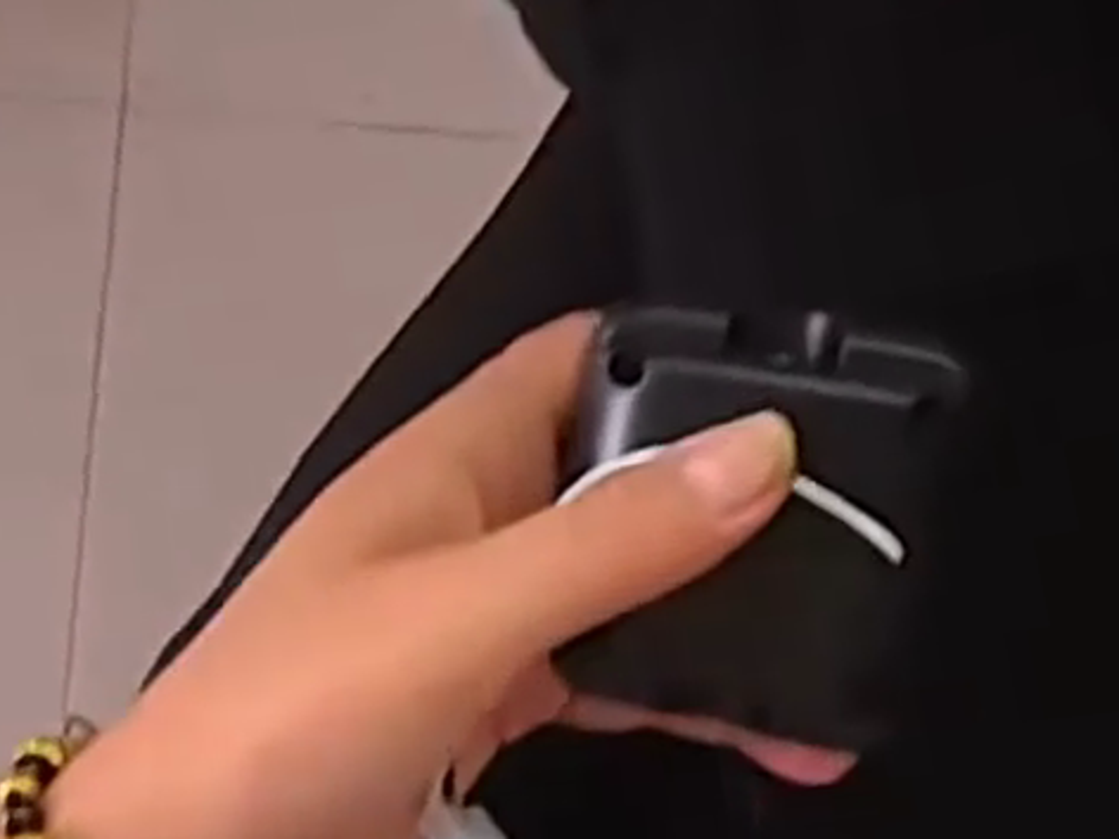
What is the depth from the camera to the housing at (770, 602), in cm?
26.5
